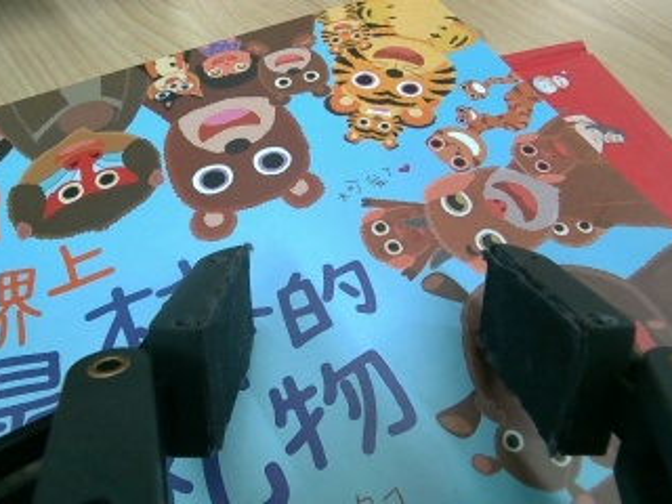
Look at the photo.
(1) How far does the camera sit from the surface at <87, 250> in cm? Answer in JSON.
Solution: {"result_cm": 12.2}
(2) I'm trying to tell which is farther from the camera, the surface at <242, 112> or the animal book @ <307, 211>. Answer in JSON.
Solution: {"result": "surface at <242, 112>"}
(3) Judging by depth only, is the surface at <490, 418> nearer to the viewer than the surface at <421, 171>? Answer in JSON.
Solution: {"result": true}
(4) How far is it from the animal book @ <307, 211> over to the surface at <311, 158> in cm? Answer in JSON.
Solution: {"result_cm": 2.0}
(5) Which has the lower depth value, the surface at <311, 158> or the surface at <183, 297>? Answer in JSON.
Solution: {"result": "surface at <183, 297>"}
